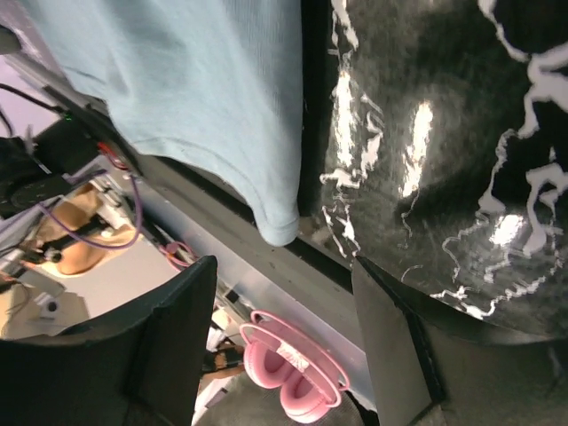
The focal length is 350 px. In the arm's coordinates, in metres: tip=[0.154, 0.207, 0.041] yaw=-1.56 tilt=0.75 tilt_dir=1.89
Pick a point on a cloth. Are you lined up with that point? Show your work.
Cloth: at (198, 79)
Spot straight below the gripper: (336, 205)
Gap right in the picture ≈ -0.078 m
Gap up in the picture ≈ 0.034 m
Picture right, in the arm's axes = (cos(yaw), sin(yaw)) = (cos(-1.56), sin(-1.56)) = (0.011, -1.000)
Picture up, in the arm's axes = (-sin(yaw), cos(yaw)) = (1.000, 0.011)
Move = gap right · picture right + gap up · picture up = -0.078 · (0.011, -1.000) + 0.034 · (1.000, 0.011) = (0.033, 0.078) m
New position = tip + move = (0.154, 0.207) + (0.033, 0.078) = (0.187, 0.285) m
Length of the move = √(0.033² + 0.078²) = 0.085 m
Lined up (within 0.02 m)? 0.085 ≥ 0.02, so no
